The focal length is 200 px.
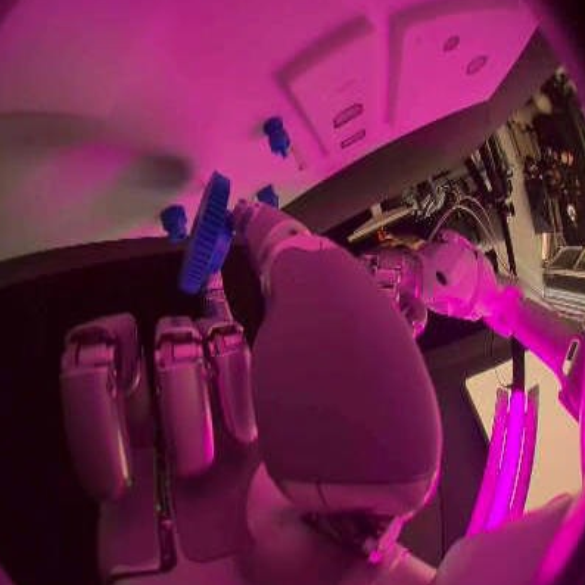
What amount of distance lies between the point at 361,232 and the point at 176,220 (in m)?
1.636

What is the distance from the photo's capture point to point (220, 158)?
0.122 m

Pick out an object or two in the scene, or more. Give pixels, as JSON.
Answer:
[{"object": "gear", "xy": [205, 232]}]

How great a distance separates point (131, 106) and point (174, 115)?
0.075 ft

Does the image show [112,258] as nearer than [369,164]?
Yes

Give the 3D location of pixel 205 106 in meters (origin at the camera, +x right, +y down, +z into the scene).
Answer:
(-0.042, -0.077, 0.078)

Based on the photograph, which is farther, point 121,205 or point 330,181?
point 330,181

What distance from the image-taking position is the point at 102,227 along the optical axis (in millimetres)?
104

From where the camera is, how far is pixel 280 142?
0.114 m

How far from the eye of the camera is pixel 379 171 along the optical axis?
0.964 feet

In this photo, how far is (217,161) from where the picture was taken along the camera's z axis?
123mm

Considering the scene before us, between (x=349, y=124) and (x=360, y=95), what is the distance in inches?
1.11

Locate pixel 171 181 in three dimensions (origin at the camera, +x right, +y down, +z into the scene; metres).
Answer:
(-0.084, -0.064, 0.115)

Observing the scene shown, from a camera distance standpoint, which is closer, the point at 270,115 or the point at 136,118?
the point at 136,118

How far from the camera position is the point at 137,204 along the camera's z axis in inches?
4.41

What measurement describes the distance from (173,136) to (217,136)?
0.028m

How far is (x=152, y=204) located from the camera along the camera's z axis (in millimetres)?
123

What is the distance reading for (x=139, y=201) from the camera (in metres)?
0.110
